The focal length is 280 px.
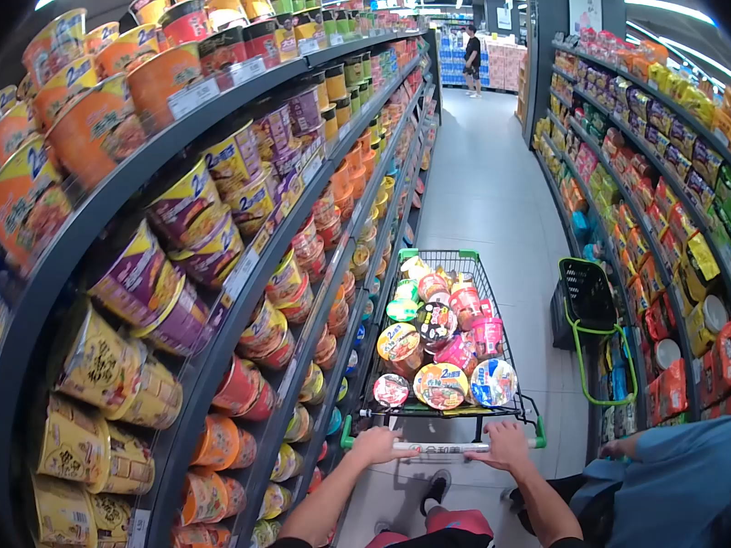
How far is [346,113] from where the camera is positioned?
2.650ft

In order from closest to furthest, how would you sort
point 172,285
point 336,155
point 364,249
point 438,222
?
point 172,285, point 336,155, point 364,249, point 438,222

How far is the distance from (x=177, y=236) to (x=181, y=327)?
14.0 centimetres

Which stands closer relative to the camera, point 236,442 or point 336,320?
point 236,442

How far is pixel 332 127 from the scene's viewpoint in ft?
2.478

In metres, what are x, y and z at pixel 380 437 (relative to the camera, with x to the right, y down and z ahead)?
(0.033, 0.365, 0.558)

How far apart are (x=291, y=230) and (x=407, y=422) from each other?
1310 millimetres

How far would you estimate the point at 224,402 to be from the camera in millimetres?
454

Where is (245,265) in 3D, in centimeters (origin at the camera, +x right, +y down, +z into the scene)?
(-21.3, -1.7, 47.3)

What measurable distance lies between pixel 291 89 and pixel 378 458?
92.5 centimetres

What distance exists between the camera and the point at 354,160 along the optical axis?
97.7cm

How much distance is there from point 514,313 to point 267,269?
5.662 ft

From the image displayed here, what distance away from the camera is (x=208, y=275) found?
1.426ft

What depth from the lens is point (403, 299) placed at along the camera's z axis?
3.314 feet

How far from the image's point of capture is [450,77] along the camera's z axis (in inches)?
164.33

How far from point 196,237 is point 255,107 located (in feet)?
1.518

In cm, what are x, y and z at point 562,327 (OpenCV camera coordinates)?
(116.3, 30.3, 135.7)

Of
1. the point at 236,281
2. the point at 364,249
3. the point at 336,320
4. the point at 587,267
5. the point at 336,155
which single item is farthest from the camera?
the point at 587,267

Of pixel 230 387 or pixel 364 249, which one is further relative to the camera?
pixel 364 249

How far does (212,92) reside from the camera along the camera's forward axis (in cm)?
31.8

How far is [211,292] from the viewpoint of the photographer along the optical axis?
0.484 metres

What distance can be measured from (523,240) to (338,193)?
1.963 meters

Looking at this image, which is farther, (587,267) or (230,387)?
(587,267)
